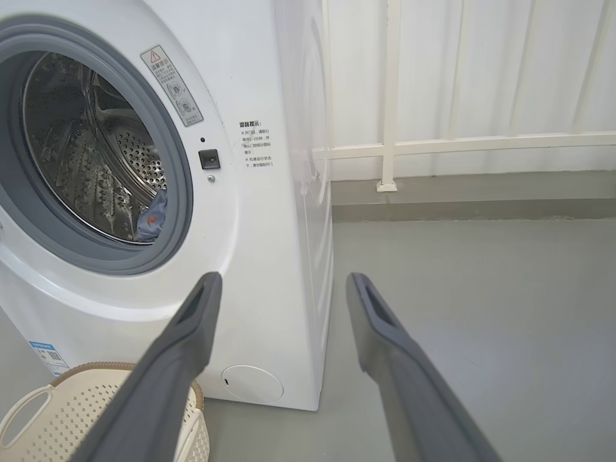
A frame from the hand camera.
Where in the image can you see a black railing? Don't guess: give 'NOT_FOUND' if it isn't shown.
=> NOT_FOUND
